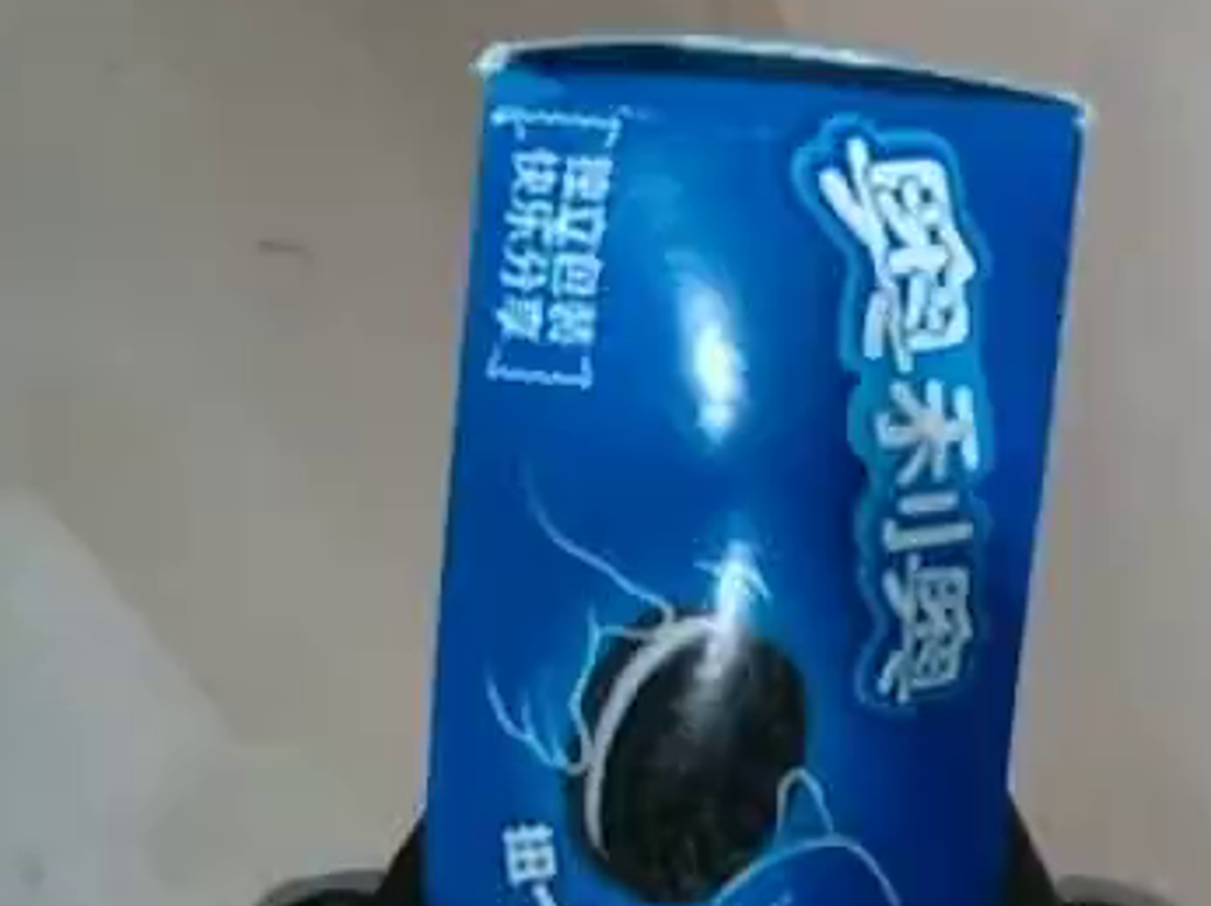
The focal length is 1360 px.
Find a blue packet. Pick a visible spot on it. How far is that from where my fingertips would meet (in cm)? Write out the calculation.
Where the fingertips would meet: at (739, 802), depth ≈ 15.6 cm
Blue packet: at (754, 404), depth ≈ 9.5 cm
Ahead = object depth − fingertip depth = 9.5 − 15.6 = -6.1 cm
Right of the fingertips ≈ 0.4 cm
Down from the fingertips ≈ -4.8 cm
Distance = √(ahead² + right² + down²) = √((-6.1)² + 0.4² + (-4.8)²) = 7.8 cm
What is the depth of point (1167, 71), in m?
0.447
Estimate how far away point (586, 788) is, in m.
0.099
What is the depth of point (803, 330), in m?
0.095
